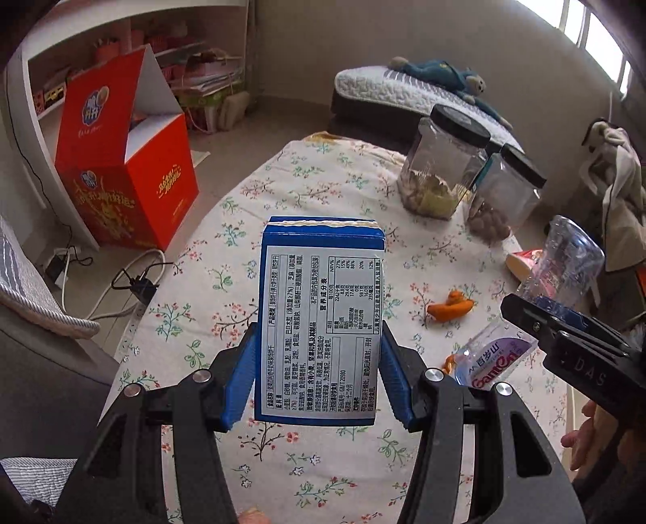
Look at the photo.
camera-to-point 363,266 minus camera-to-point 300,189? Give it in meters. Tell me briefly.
Close to -0.246 m.
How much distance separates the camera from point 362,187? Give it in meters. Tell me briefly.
The depth is 0.377 m.
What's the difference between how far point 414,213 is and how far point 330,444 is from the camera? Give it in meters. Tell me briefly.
0.186 m behind.
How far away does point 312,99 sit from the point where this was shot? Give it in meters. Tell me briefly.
Roughly 1.052 m from the viewpoint.
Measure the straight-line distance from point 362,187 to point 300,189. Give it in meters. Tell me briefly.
0.100 m or so.
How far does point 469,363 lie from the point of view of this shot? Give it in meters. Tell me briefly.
I'd say 0.161 m.
